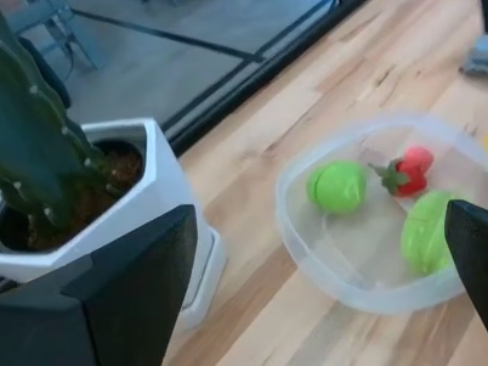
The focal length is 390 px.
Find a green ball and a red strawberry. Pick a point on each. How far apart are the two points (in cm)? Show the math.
Green ball: at (336, 186), depth: about 33.9 cm
Red strawberry: at (410, 169), depth: about 34.9 cm
Gap in the image plane: about 6.9 cm
Depth gap = 34.9 - 33.9 = 1.0 cm
Distance = sqrt(gap in the image plane^2 + depth gap^2) = sqrt(6.9^2 + 1.0^2) = 7.0 cm
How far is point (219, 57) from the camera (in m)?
2.728
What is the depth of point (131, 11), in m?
3.916
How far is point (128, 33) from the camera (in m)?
3.492
